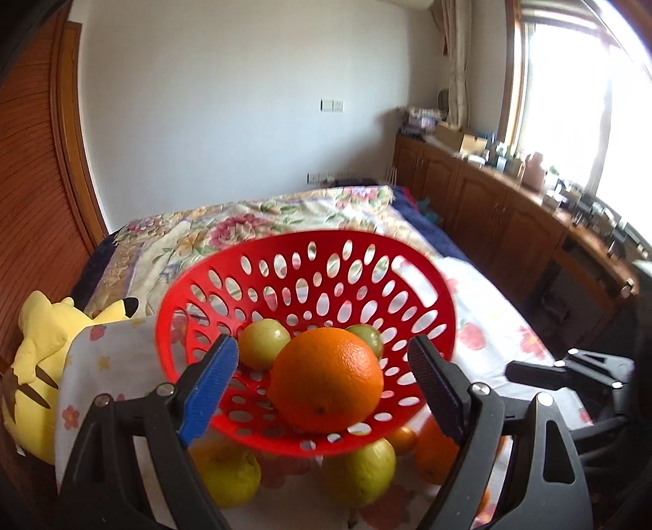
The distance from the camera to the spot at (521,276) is 1.034 metres.
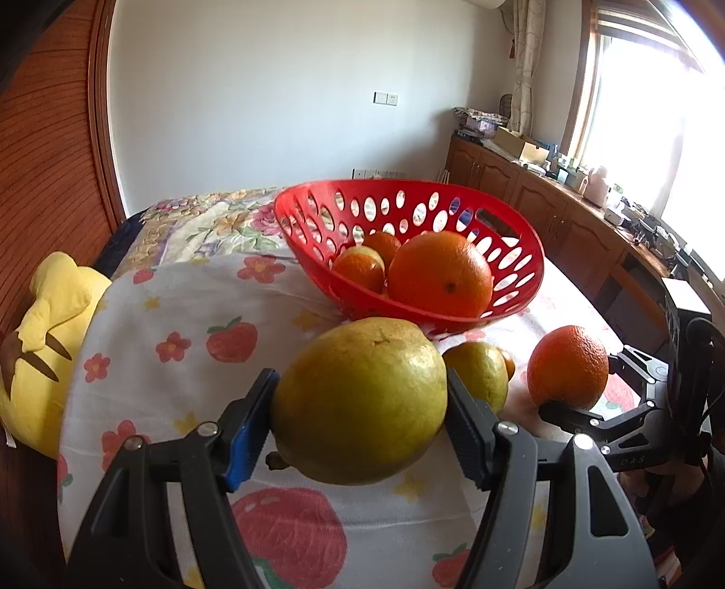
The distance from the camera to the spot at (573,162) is 1.232 metres.
